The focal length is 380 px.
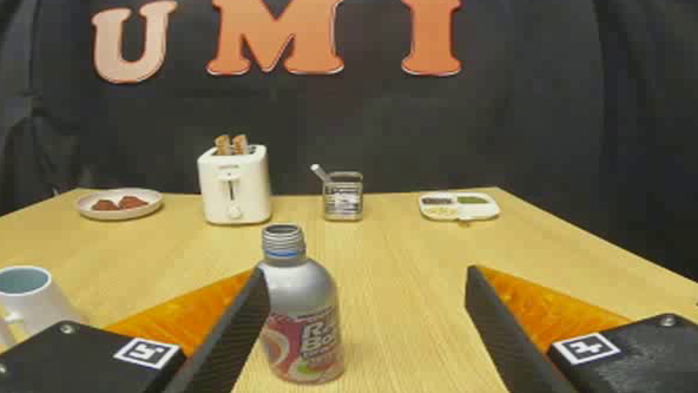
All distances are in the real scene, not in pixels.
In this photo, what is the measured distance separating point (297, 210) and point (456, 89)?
0.518 m

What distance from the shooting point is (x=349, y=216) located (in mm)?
742

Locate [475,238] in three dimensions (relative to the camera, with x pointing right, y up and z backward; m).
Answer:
(0.212, -0.088, -0.617)

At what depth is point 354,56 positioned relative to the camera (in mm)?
890

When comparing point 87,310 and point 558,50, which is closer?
point 87,310

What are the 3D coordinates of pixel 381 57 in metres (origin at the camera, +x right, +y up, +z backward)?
(0.081, 0.395, -0.886)

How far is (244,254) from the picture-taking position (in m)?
0.607

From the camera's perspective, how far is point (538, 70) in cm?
85.7

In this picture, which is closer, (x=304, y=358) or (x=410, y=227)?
(x=304, y=358)

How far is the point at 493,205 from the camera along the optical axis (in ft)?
2.379

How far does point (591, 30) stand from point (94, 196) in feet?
4.771

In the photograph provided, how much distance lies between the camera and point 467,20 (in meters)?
0.844

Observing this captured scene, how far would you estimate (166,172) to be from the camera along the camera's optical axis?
3.294 feet

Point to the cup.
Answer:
(22,300)

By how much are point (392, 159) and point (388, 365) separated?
2.278 feet

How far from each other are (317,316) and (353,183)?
0.481 meters

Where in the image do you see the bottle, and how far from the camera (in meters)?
[300,308], 0.255 meters

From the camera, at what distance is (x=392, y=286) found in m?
0.490

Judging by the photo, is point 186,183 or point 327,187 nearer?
point 327,187
